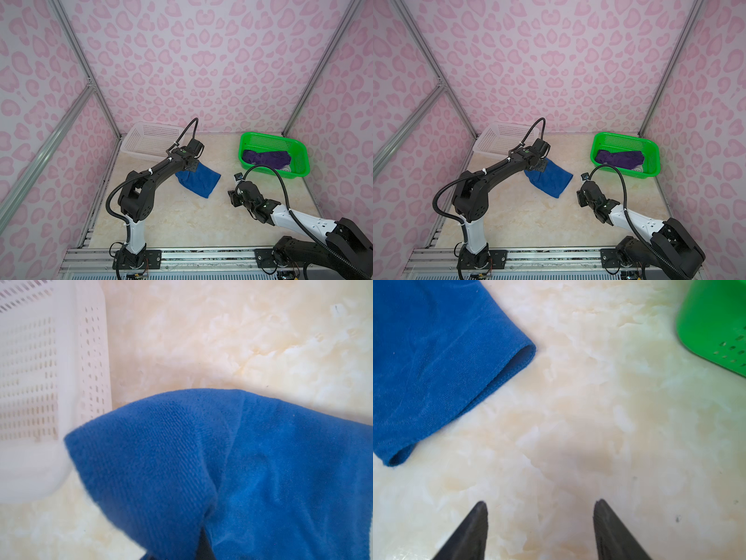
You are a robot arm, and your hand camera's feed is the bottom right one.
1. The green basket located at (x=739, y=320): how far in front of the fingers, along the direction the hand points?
8 cm.
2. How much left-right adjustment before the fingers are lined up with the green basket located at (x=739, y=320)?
Right: 14 cm.
